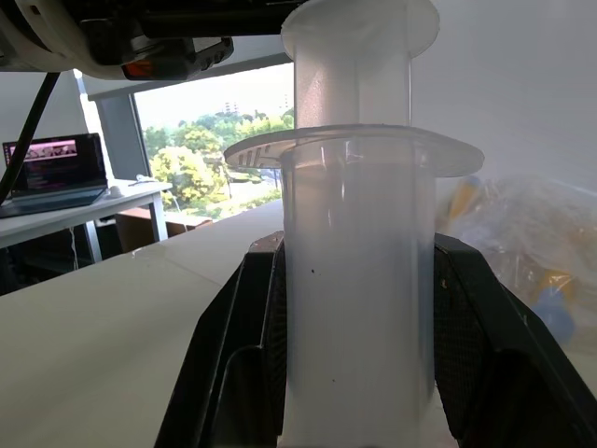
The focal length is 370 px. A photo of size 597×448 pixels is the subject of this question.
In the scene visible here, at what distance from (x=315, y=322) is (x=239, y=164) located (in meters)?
0.039

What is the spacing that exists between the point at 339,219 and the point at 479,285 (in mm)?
29

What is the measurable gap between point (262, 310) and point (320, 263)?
0.016 m

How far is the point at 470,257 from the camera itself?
7.5 cm

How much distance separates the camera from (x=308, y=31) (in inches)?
3.29

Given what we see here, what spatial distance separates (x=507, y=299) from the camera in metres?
0.064

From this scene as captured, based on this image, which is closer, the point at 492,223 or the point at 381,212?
the point at 381,212

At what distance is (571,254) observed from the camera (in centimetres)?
32.8

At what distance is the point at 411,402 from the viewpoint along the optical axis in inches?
3.04

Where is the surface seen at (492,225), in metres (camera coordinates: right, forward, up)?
(0.204, 0.373, -0.003)

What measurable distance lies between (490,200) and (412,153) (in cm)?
38.4

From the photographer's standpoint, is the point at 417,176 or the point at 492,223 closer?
the point at 417,176

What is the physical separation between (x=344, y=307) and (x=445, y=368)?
2.3 cm

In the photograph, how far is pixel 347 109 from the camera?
0.261 feet

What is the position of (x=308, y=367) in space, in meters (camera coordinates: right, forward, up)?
(0.003, 0.078, -0.031)

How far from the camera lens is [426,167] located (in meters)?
0.076

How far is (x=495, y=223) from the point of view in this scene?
37.5 centimetres

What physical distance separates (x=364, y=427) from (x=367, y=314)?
0.084 ft

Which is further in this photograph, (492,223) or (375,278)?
(492,223)

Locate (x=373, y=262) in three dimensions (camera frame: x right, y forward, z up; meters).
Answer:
(0.016, 0.073, -0.008)

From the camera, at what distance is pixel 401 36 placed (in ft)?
0.265
